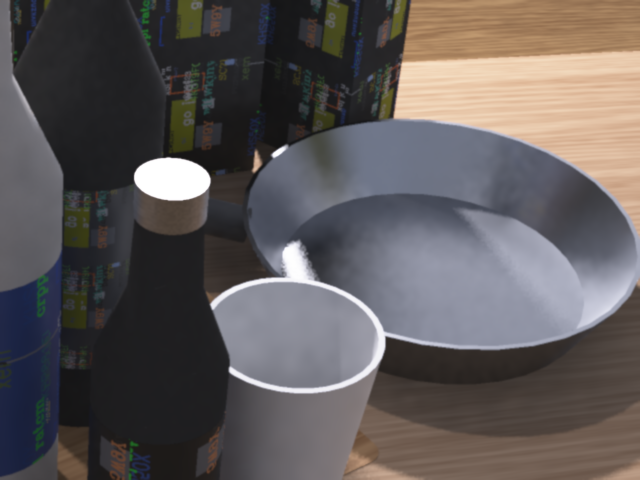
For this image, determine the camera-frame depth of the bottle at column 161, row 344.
70.1 cm
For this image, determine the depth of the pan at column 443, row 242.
106.6 cm
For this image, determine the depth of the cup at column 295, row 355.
86.3 cm
